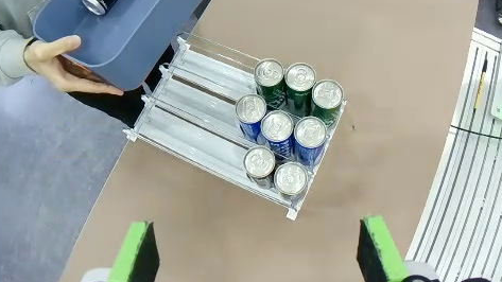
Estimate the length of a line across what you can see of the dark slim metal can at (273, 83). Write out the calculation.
Physical span ≈ 4.6 cm
Edges: (255, 85), (283, 83)
Span in the image = √((283 - 255)² + (85 - 83)²) = 28 px
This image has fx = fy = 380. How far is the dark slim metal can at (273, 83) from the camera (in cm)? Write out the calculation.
Distance = focal length · physical span / span in the image = 380 · 4.6 / 28 = 62.4 cm
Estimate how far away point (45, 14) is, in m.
0.534
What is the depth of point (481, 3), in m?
1.791
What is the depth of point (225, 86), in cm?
78.3
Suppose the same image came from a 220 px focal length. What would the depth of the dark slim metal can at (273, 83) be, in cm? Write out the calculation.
Distance = focal length · physical span / span in the image = 220 · 4.6 / 28 = 36.1 cm
